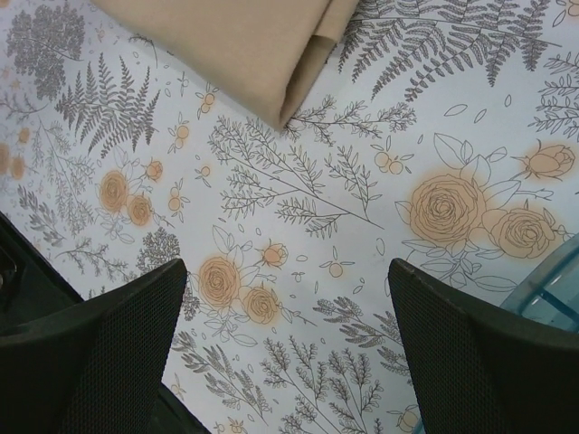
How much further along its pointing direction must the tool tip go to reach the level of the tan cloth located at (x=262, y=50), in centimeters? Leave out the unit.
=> 15.3
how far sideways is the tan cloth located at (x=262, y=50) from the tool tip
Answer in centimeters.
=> left: 1.7
